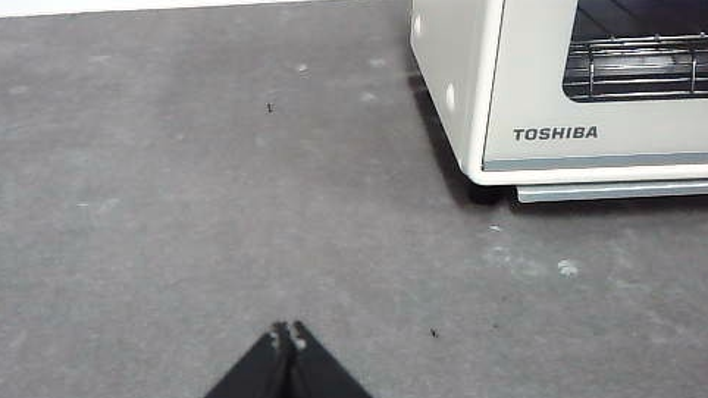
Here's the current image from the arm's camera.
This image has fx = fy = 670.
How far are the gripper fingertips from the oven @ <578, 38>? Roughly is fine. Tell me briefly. 26 cm in a straight line.
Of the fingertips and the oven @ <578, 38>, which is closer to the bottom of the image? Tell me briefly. The fingertips are nearer the bottom of the image than the oven @ <578, 38>.
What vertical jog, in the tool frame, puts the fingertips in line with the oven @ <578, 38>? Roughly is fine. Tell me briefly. The gripper should go 4 cm up.
